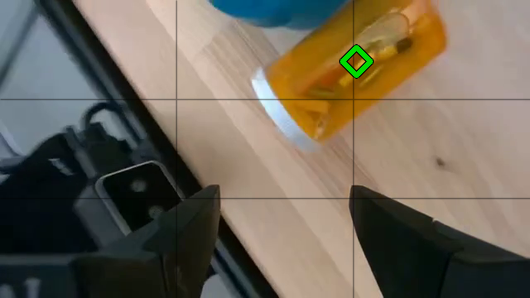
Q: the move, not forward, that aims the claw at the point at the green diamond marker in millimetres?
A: 25 millimetres right; 51 millimetres up.
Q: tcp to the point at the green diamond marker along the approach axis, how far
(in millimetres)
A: Approx. 14 millimetres.
